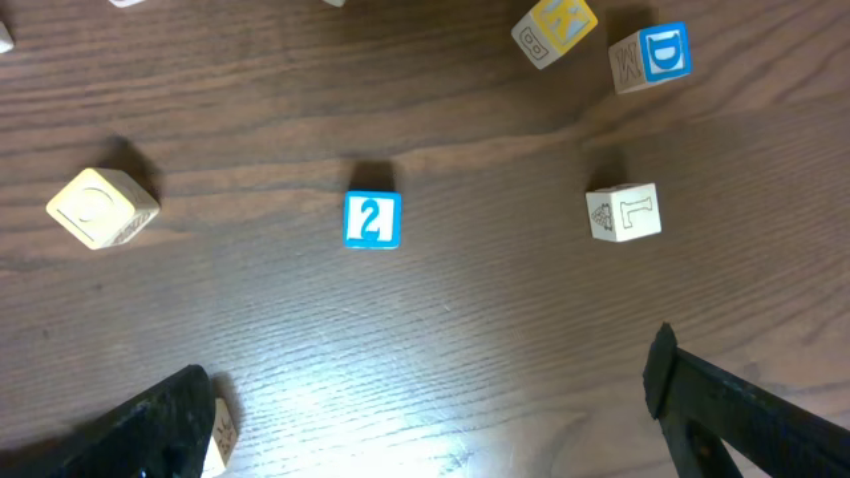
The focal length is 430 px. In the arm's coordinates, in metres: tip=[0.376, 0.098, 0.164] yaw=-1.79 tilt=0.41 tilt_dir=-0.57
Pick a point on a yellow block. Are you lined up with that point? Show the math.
Yellow block: at (102, 207)
Spot straight below the gripper: (380, 281)
Gap right in the image ≈ -0.138 m
Gap up in the image ≈ 0.043 m
Image right, in the arm's axes = (cos(yaw), sin(yaw)) = (cos(-1.79), sin(-1.79)) = (-0.217, -0.976)
Image up, in the arm's axes = (-sin(yaw), cos(yaw)) = (0.976, -0.217)
Move = gap right × image right + gap up × image up = -0.138 × (-0.217, -0.976) + 0.043 × (0.976, -0.217) = (0.072, 0.125) m
Target = tip + move = (0.376, 0.098) + (0.072, 0.125) = (0.448, 0.223) m
Distance to move = √(0.072² + 0.125²) = 0.144 m
Lined up (within 0.02 m)? 0.144 ≥ 0.02, so no
